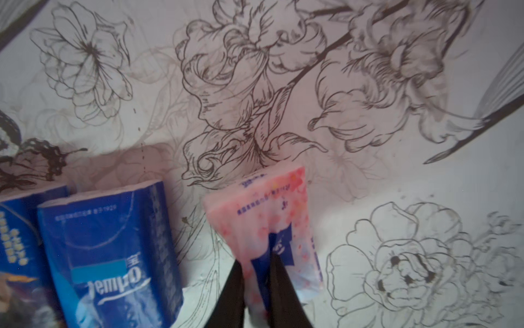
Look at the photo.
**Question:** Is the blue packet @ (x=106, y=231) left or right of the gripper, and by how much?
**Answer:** About 7.4 cm to the left.

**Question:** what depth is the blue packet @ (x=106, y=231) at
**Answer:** It's 8.9 cm away.

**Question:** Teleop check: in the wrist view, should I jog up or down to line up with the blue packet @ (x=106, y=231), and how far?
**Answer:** Looks like 1.9 cm up.

